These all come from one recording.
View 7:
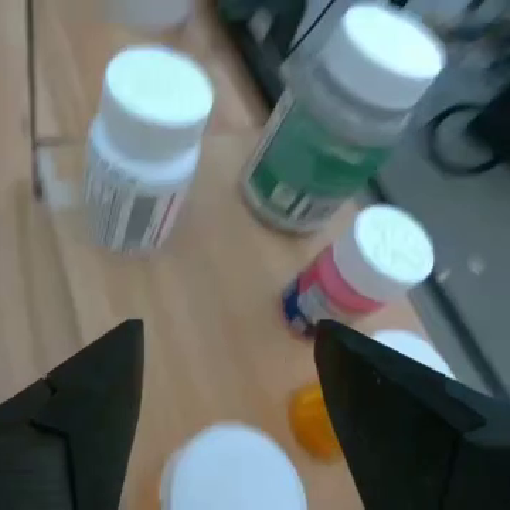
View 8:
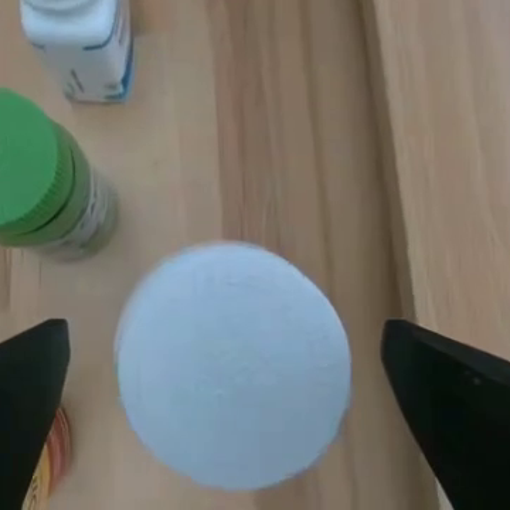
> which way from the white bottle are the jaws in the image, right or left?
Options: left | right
right
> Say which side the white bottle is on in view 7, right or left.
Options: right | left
left
